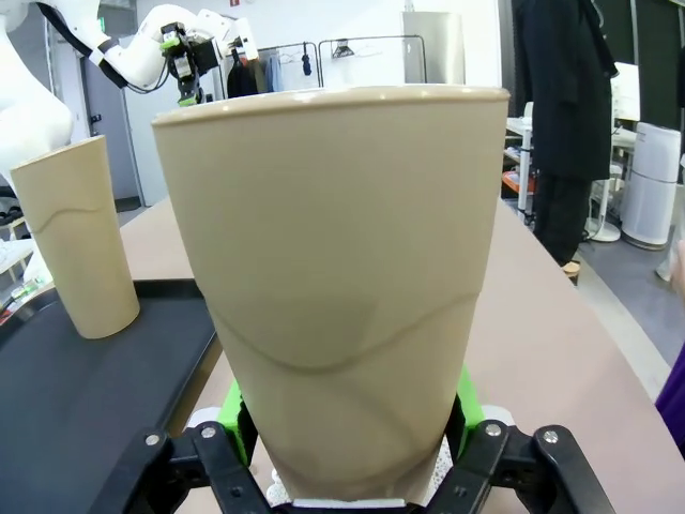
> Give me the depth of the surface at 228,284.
about 0.073 meters
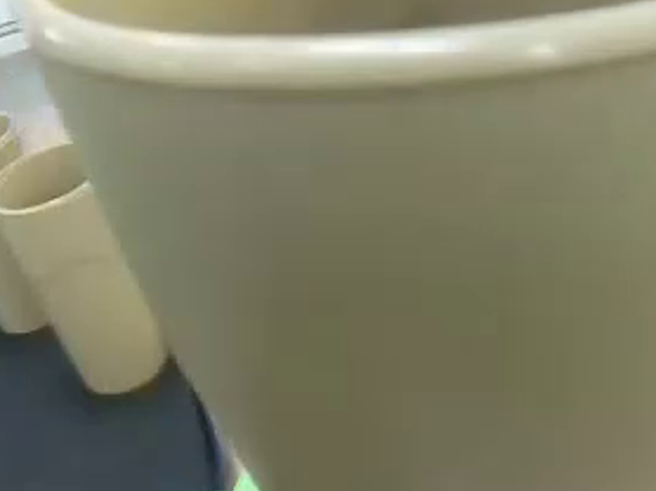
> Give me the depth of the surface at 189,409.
about 0.556 meters
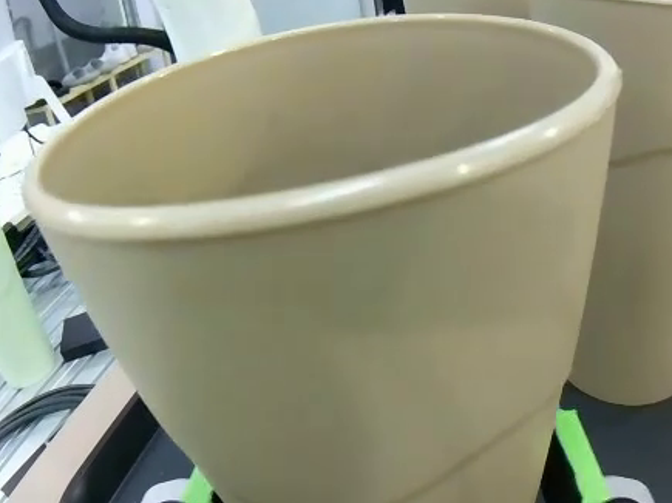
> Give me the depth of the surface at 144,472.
about 0.213 meters
